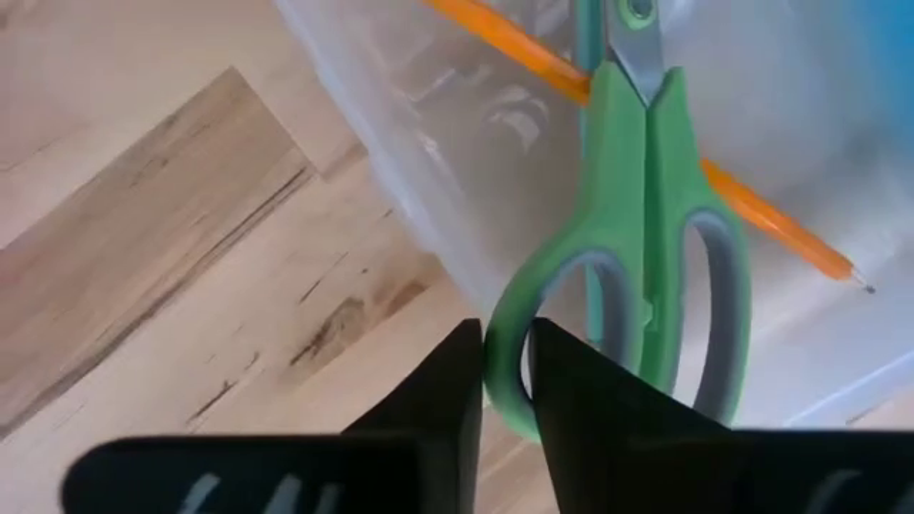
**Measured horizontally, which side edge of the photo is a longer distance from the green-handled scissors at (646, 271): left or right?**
left

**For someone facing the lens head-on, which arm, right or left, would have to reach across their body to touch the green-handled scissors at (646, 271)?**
right

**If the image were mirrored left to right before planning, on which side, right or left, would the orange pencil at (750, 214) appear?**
left

